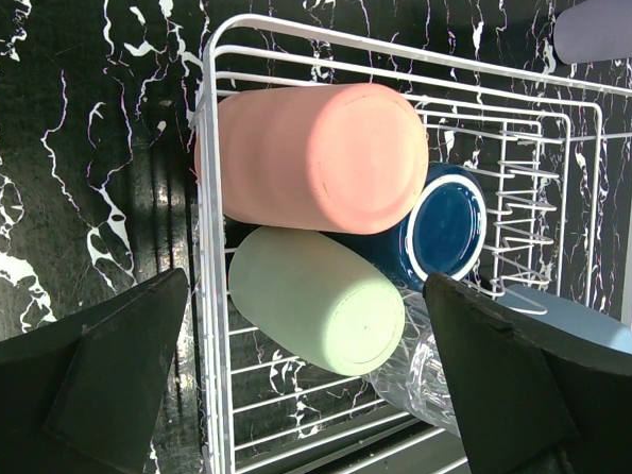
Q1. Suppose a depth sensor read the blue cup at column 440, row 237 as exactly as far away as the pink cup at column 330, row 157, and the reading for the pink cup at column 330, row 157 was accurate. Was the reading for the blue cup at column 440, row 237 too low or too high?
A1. Too low

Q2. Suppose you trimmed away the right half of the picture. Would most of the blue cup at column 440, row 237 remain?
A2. No

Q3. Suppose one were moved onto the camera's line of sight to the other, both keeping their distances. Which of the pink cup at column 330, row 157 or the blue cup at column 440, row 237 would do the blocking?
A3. The pink cup

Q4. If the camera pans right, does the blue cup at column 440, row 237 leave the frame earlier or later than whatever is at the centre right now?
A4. Later

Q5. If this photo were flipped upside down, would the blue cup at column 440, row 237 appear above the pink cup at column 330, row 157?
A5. Yes

